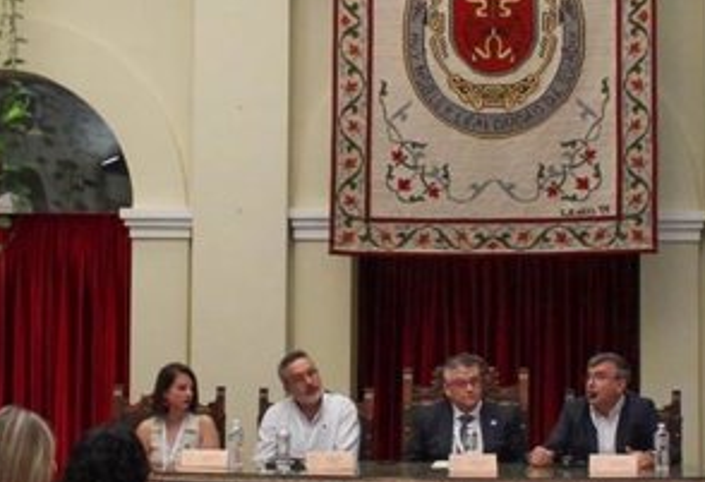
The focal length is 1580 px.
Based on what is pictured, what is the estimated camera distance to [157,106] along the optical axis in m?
8.47

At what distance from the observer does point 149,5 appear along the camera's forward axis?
28.1ft

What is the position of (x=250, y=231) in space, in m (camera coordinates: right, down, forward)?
(-0.52, -0.05, 8.17)

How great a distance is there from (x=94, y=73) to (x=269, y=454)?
8.31 feet

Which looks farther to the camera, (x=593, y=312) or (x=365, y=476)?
(x=593, y=312)

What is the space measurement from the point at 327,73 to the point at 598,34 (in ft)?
4.71

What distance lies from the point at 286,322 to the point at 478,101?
149 cm

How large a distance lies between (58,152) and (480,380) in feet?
9.46

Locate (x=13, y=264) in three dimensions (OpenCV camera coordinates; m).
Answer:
(-1.83, 0.13, 8.63)

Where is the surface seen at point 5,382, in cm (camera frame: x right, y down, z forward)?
(-188, 77, 864)

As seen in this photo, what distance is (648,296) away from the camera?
315 inches

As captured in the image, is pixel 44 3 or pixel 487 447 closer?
pixel 487 447

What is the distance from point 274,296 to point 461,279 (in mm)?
1119

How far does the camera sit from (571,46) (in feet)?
25.8

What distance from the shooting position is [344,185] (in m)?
7.99

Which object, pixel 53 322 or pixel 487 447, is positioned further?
pixel 53 322

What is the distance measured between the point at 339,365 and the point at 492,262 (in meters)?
1.09

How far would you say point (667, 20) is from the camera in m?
8.15

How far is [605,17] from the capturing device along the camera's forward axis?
787 cm

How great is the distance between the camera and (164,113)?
8.46m

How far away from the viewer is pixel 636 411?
7041 mm
